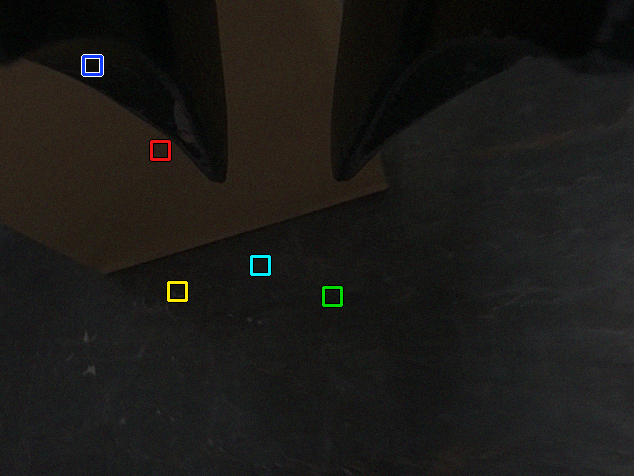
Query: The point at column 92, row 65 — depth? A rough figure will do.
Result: approx. 0.07 metres
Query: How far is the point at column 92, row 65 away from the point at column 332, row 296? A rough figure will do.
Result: approx. 0.25 metres
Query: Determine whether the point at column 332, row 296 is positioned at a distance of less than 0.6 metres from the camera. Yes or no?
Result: yes
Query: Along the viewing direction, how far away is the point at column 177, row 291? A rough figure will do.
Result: approx. 0.34 metres
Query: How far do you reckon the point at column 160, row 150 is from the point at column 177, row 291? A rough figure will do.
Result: approx. 0.11 metres
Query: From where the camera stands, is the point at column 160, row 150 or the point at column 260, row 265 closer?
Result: the point at column 160, row 150
